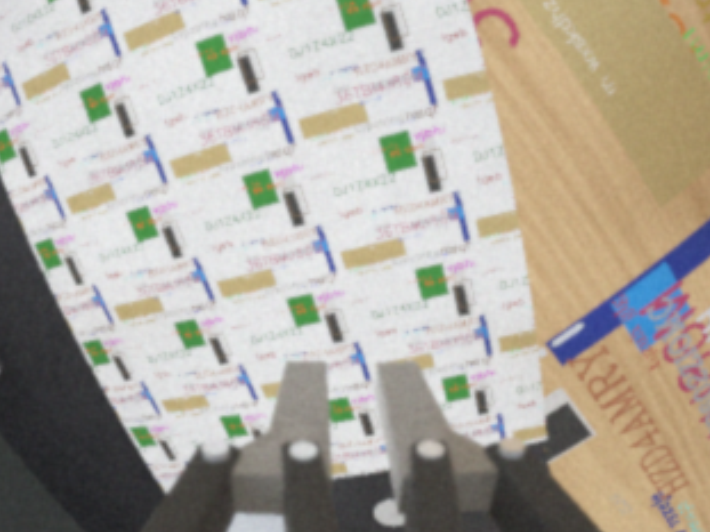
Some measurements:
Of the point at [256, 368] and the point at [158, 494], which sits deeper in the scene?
The point at [158, 494], I'd say.
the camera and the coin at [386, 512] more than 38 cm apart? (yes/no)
no
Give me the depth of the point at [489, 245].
It's 21.3 cm away.
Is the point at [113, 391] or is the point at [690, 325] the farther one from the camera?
The farther one is the point at [113, 391].
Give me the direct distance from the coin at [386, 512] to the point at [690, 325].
About 18.0 cm.
